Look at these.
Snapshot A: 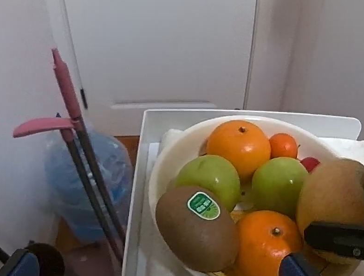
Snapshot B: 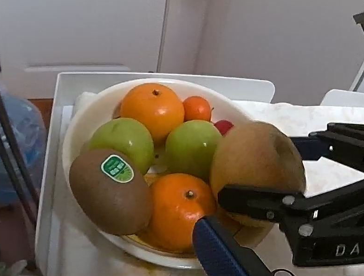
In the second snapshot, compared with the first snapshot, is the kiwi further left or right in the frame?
left
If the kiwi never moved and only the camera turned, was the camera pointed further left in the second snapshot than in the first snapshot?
no
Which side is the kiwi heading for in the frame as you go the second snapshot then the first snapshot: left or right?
right
